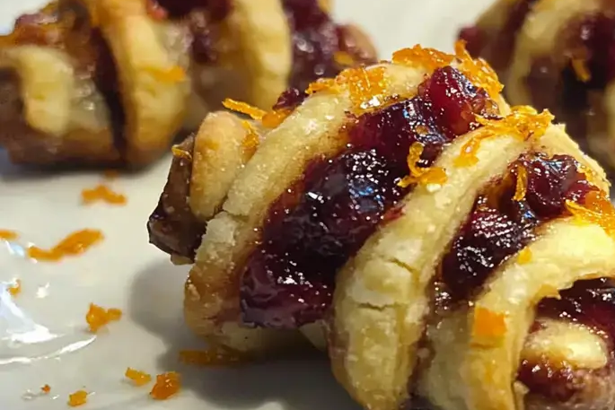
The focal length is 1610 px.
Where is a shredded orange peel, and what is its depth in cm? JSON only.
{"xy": [66, 246], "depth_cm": 22.2}
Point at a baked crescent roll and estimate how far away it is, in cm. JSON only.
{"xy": [423, 252], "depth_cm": 18.4}
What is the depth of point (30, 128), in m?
0.237
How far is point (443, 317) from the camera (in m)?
0.187
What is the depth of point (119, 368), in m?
0.199
